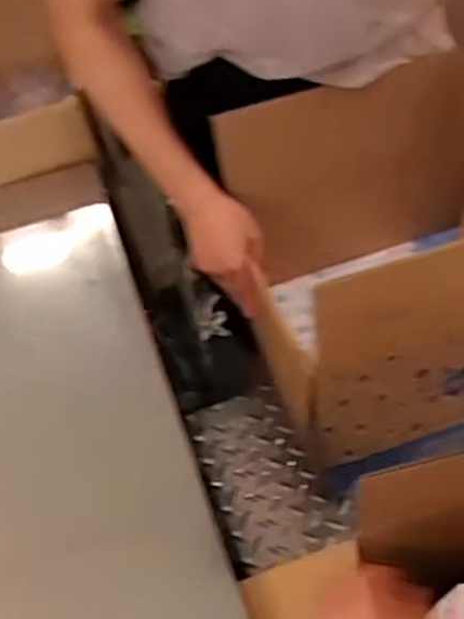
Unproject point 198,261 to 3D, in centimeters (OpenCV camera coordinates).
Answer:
(-3.5, -5.3, 89.3)

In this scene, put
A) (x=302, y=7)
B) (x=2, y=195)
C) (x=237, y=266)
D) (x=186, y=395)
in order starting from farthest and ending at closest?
(x=186, y=395)
(x=2, y=195)
(x=237, y=266)
(x=302, y=7)

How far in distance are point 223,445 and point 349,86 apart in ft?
1.699

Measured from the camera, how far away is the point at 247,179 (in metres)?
0.885

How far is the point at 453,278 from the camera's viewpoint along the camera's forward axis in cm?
69.0

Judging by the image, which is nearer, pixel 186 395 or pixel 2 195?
pixel 2 195

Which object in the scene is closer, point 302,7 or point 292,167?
point 302,7

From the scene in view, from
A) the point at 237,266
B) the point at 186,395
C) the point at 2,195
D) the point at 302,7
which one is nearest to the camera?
the point at 302,7

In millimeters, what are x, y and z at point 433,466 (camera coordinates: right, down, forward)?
(146, 115, 526)

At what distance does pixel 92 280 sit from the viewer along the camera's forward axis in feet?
2.811

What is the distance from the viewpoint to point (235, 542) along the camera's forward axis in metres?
0.979

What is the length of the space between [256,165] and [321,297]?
0.825 ft

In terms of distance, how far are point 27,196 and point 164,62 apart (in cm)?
23.9

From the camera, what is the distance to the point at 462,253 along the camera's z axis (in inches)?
26.24

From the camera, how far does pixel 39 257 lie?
89.6 cm

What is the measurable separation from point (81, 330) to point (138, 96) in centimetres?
24.9

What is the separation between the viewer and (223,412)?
3.623 ft

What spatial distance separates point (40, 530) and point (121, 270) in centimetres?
29.4

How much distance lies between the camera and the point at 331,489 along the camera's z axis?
99.9 centimetres

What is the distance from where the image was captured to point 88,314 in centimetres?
84.8

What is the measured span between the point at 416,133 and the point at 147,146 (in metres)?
0.311

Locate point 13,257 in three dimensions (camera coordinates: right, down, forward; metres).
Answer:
(-0.243, -0.056, 0.914)
